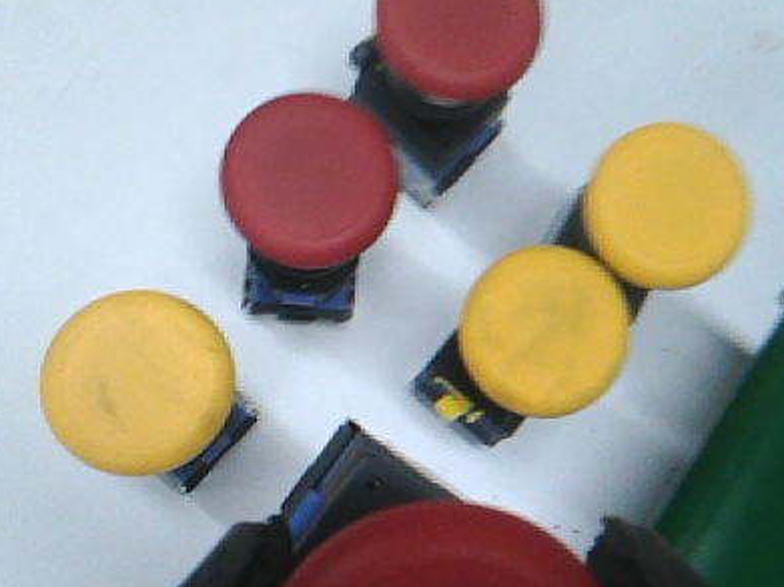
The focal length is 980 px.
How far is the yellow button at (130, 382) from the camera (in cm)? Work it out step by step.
True span: about 3.8 cm
Edges: (41, 382), (233, 382)
Apparent span = 233 - 41 = 192 px
Distance = focal length * true span / apparent span = 980 * 3.8 / 192 = 19.4 cm
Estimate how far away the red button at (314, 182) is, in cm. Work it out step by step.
True span: about 3.7 cm
Edges: (221, 182), (398, 182)
Apparent span = 398 - 221 = 177 px
Distance = focal length * true span / apparent span = 980 * 3.7 / 177 = 20.5 cm
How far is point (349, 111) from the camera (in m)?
0.213
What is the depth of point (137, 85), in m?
0.284
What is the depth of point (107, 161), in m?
0.280
